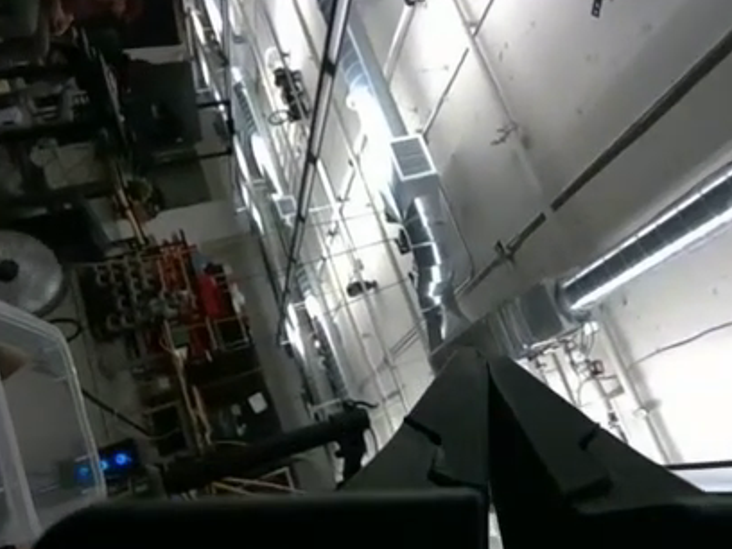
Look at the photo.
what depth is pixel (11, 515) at 0.43 m
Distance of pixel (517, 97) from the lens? 2.98 m
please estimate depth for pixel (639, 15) 2.18 m
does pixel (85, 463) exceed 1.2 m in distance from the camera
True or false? False
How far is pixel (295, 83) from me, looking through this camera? 4.88 m
